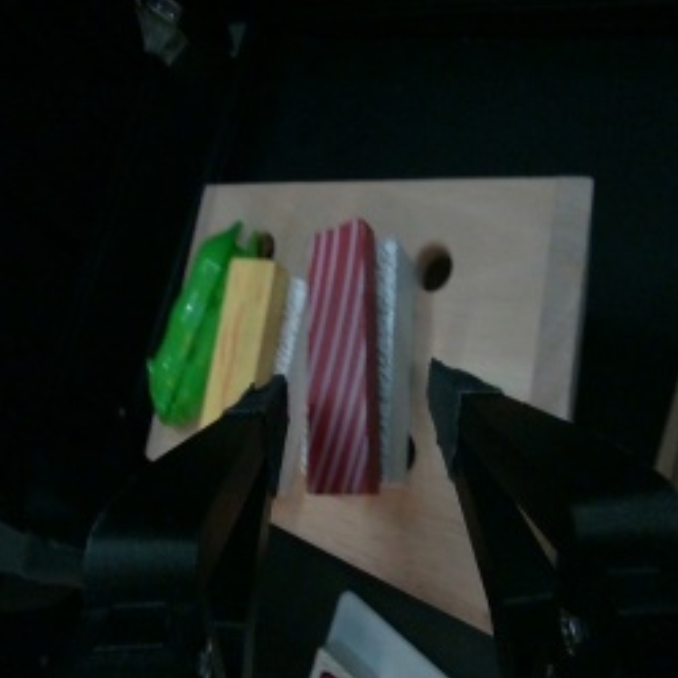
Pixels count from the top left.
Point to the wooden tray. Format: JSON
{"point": [505, 291]}
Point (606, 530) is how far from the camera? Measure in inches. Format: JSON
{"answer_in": 2.8}
